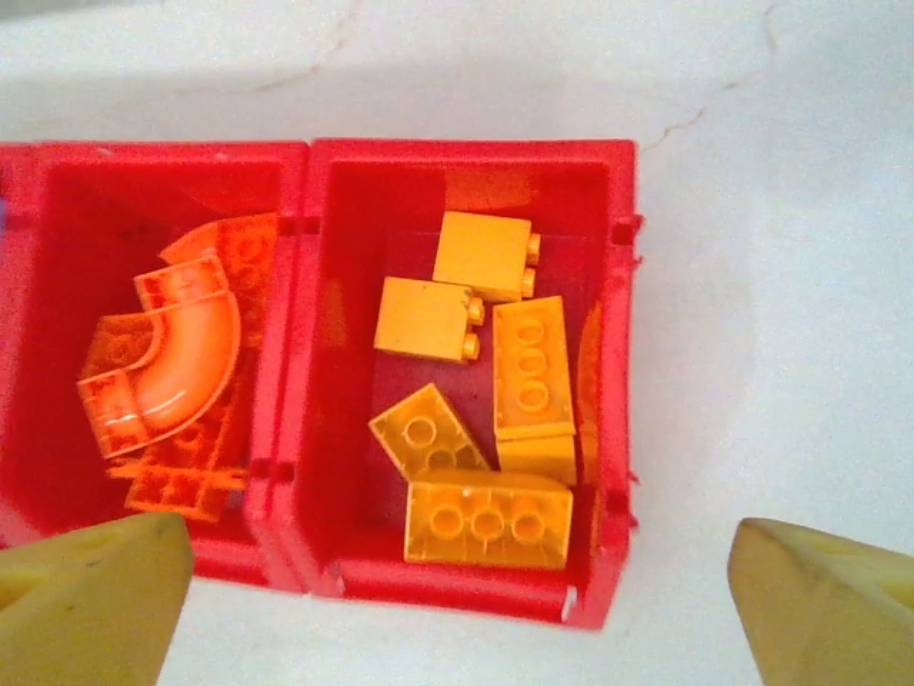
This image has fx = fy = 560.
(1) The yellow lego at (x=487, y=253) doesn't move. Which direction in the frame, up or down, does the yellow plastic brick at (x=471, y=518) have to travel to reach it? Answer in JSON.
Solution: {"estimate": "up"}
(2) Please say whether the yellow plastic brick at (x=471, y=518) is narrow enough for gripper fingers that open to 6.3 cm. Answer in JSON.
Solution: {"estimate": true}
